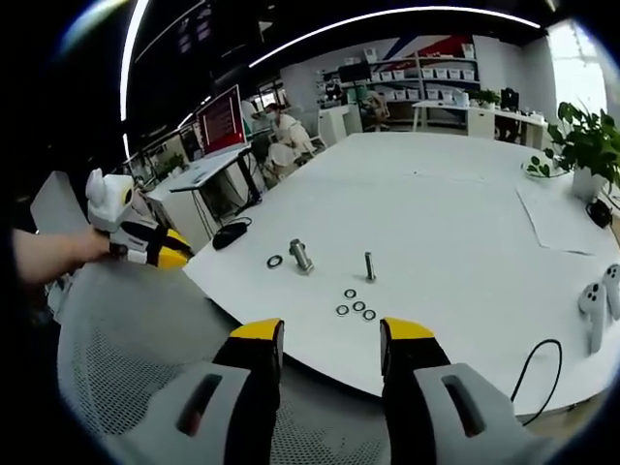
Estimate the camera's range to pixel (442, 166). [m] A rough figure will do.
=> 0.59
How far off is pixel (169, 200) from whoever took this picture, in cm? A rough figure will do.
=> 154
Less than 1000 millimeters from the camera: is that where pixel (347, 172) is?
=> Yes.
